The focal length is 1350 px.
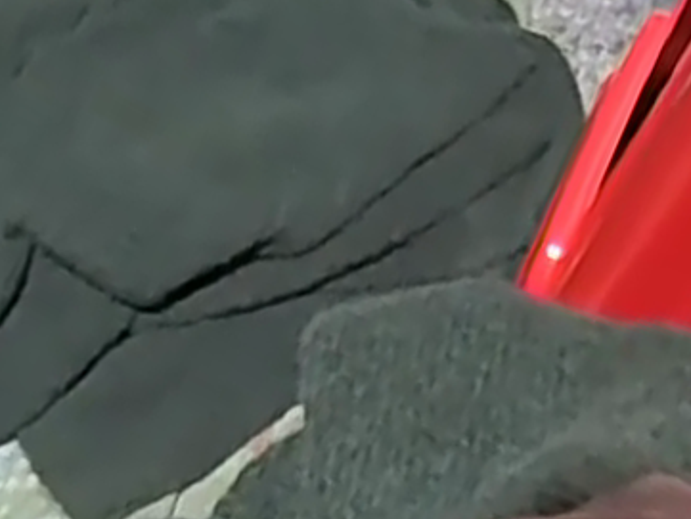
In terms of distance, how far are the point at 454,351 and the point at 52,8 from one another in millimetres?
673

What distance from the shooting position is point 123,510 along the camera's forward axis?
920 mm

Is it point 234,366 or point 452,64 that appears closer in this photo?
point 234,366

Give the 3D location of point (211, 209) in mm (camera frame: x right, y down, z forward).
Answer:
(-93, -34, 932)

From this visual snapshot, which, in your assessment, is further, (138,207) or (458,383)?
(138,207)

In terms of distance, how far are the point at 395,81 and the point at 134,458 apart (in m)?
0.339

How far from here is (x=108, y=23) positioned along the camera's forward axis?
104.6 centimetres

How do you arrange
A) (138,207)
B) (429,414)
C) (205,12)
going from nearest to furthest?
(429,414), (138,207), (205,12)

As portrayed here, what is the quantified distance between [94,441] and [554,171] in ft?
1.348

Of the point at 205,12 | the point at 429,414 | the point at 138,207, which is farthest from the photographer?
the point at 205,12

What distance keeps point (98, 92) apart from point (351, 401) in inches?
22.27

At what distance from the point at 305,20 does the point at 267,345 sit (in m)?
0.259

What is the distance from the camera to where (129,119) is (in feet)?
3.191

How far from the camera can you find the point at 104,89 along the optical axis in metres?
0.993

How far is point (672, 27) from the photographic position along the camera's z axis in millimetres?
905

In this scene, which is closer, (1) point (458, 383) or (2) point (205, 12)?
(1) point (458, 383)

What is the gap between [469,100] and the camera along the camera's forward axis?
1.040 meters

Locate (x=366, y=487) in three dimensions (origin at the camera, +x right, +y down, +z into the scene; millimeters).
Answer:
(7, 76, 449)

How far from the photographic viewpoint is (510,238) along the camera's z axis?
1.025m

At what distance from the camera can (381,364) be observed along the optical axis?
0.496 m

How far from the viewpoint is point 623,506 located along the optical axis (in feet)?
0.740

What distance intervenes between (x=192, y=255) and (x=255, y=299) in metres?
0.059

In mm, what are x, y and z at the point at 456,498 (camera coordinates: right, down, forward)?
(35, 77, 435)
